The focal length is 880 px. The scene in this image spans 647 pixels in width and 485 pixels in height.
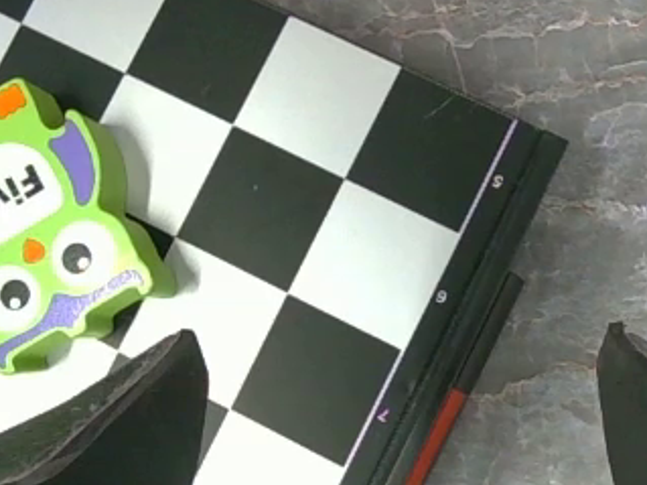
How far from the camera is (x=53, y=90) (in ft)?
0.858

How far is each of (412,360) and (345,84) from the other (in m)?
0.079

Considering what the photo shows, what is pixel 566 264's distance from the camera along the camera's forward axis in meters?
0.269

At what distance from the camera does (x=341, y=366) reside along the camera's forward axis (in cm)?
24.0

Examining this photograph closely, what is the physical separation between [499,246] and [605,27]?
92mm

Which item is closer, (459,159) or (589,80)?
(459,159)

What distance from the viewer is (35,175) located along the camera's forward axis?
239 mm

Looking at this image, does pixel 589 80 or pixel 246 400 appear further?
pixel 589 80

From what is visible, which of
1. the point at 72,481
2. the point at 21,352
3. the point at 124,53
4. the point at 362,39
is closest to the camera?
the point at 72,481

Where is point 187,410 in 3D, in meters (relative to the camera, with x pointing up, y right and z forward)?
(-0.026, -0.021, 0.139)

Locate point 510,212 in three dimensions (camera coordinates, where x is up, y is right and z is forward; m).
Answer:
(0.008, 0.051, 0.236)

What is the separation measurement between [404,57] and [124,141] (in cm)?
9.3

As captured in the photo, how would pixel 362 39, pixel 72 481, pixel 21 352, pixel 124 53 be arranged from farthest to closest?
pixel 362 39 > pixel 124 53 > pixel 21 352 > pixel 72 481

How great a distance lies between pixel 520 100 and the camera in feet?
0.909

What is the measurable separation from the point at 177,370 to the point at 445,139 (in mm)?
131

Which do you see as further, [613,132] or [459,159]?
[613,132]

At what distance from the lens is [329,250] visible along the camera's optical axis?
0.243m

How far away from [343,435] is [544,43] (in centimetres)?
14.0

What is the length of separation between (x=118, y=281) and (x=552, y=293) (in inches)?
5.09

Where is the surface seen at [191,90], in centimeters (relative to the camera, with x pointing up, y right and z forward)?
(4.3, -3.7, 25.5)

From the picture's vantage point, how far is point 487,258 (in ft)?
0.769

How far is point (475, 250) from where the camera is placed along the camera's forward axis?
0.778 feet

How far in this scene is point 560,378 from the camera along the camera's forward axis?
0.265m
